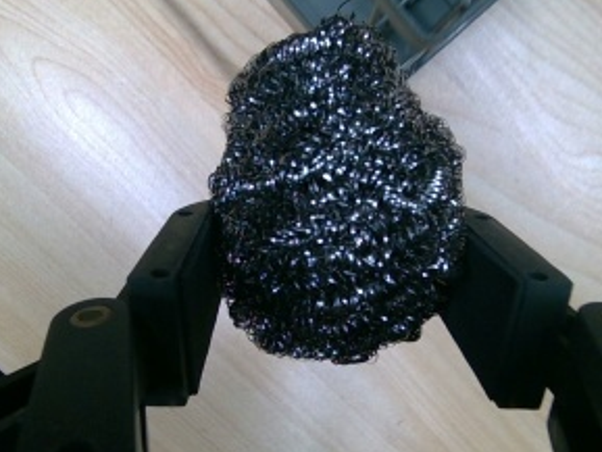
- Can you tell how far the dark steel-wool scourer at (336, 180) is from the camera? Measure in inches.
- The distance from the camera to the dark steel-wool scourer at (336, 180) is 3.1 in.
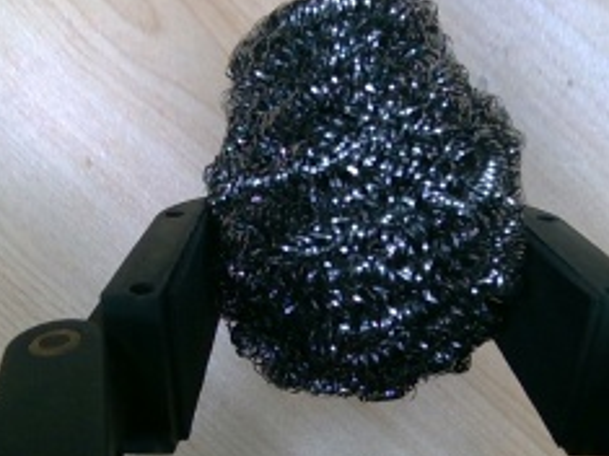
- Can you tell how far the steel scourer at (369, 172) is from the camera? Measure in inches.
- The distance from the camera to the steel scourer at (369, 172) is 3.1 in.
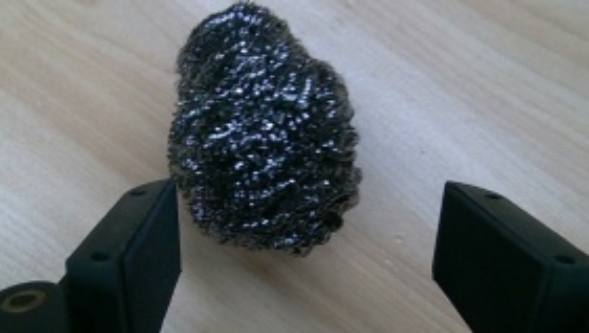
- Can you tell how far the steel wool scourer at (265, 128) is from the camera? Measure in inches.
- The distance from the camera to the steel wool scourer at (265, 128) is 4.2 in.
